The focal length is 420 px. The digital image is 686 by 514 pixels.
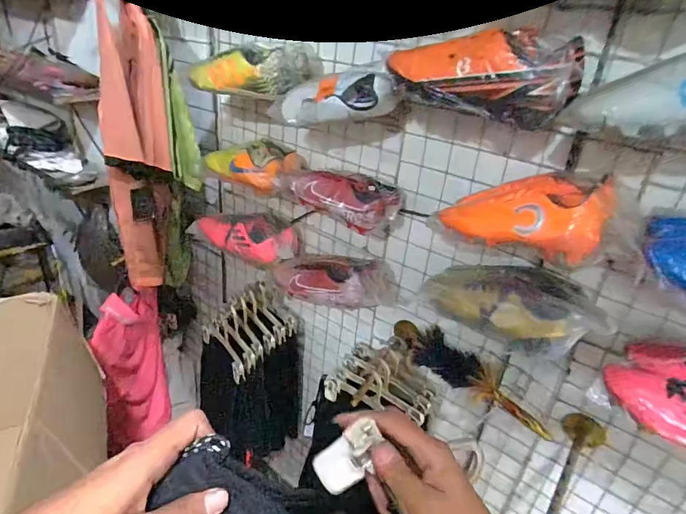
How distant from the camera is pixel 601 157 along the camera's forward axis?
0.659m

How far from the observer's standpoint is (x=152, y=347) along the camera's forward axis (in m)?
1.541

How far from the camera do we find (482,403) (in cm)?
97.8

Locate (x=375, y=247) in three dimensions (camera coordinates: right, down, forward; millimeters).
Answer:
(79, -24, 1016)

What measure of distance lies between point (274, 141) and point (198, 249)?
0.629 m

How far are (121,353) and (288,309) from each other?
1.808 ft

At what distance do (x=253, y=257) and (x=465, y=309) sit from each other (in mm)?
572

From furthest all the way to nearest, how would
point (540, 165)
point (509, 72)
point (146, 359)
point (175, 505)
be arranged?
point (146, 359) → point (540, 165) → point (509, 72) → point (175, 505)

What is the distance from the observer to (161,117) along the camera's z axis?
101.7 cm

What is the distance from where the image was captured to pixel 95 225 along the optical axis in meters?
1.642

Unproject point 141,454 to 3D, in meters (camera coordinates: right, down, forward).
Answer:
(-0.127, 0.124, 0.264)

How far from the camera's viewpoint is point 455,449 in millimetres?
1042

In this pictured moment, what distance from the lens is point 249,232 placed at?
1055 millimetres

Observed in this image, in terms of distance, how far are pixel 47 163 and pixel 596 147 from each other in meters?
1.758

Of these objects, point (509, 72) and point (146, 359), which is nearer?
point (509, 72)

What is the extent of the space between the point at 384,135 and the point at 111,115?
0.628 m

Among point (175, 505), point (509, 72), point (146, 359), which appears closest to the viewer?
point (175, 505)

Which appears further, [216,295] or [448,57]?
[216,295]

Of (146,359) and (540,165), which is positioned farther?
(146,359)

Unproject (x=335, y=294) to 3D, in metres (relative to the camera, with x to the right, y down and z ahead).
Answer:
(-0.017, 0.083, 0.919)

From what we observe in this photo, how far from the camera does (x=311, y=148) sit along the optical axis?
3.441 feet

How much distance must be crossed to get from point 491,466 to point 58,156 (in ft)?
5.871

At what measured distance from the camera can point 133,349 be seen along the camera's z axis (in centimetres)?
141.7
